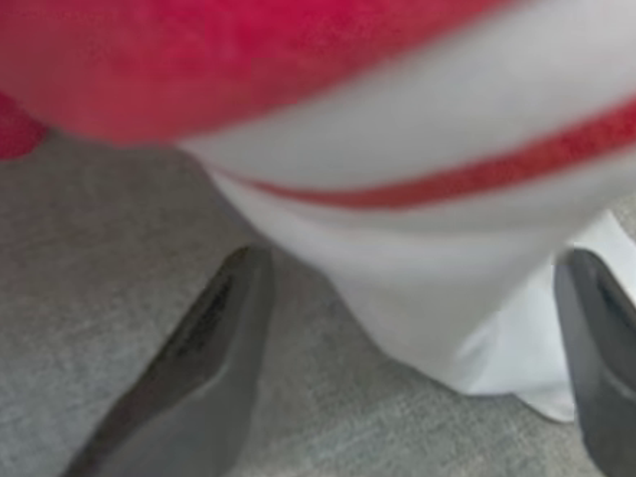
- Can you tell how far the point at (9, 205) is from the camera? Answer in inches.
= 4.3
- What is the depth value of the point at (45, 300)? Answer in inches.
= 4.1
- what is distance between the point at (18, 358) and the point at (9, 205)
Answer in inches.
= 0.9
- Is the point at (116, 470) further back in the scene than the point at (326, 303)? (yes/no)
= No.
